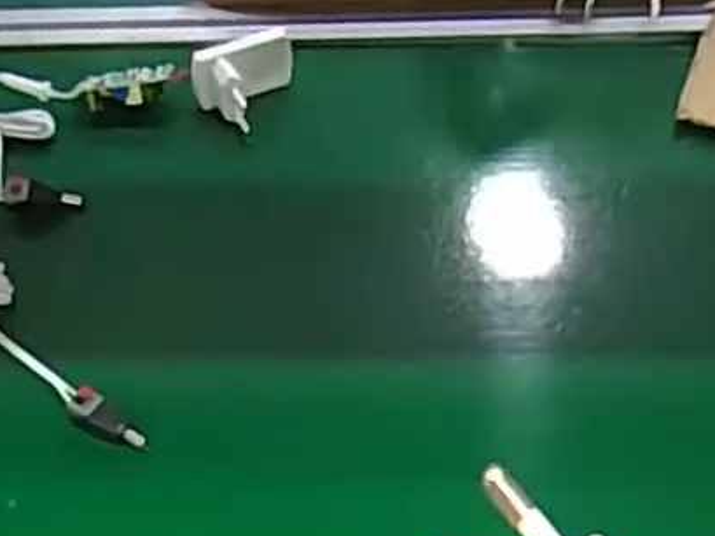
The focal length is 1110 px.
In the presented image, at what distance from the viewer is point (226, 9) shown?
2.457 feet

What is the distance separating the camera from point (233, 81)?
2.139 ft

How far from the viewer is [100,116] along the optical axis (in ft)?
2.20

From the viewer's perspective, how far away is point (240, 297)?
728 millimetres

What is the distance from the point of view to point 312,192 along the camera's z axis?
0.73 m

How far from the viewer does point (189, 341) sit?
28.21 inches

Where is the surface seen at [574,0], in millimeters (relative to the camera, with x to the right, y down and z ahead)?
(138, -169, 719)

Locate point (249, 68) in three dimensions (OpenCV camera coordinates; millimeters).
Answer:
(-65, -118, 674)

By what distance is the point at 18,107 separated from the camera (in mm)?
674

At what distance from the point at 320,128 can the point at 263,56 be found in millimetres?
73

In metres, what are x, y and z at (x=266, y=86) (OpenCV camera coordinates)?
(-0.055, -0.110, 0.686)

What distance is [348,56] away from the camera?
2.388ft

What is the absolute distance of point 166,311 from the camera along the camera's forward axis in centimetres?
71.2
